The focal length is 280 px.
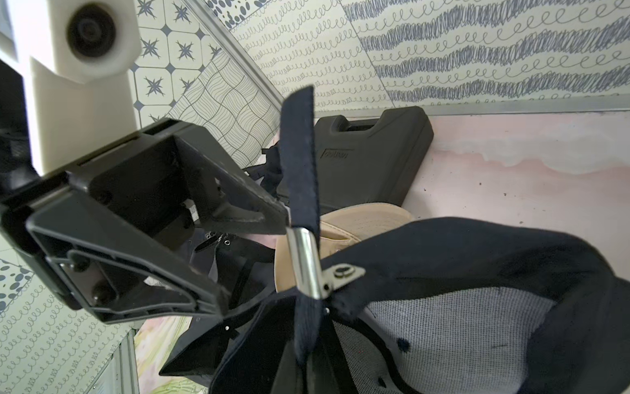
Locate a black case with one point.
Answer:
[373, 149]

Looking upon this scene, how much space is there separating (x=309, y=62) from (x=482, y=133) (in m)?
0.390

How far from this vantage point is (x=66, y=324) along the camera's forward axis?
24.55 inches

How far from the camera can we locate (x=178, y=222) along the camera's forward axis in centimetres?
17.3

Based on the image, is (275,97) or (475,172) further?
(275,97)

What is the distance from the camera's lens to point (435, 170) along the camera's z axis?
0.414 metres

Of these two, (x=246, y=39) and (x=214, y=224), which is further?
(x=246, y=39)

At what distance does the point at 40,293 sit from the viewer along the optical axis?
1.911 ft

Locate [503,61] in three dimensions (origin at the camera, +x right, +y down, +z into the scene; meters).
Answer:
(0.249, -0.168, 0.381)

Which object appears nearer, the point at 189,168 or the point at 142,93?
the point at 189,168

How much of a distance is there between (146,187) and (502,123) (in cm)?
43.5

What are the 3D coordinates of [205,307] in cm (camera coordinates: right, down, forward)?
(-4.6, 4.3, 11.1)

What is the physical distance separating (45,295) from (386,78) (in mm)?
859

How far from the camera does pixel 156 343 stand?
1.991 feet

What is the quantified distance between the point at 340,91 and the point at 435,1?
11.42 inches

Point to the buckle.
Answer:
(307, 264)

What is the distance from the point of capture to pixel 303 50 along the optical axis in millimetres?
600

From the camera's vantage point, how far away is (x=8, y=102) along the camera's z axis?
14.4cm

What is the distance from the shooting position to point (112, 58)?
0.108 m

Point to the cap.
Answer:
[463,327]
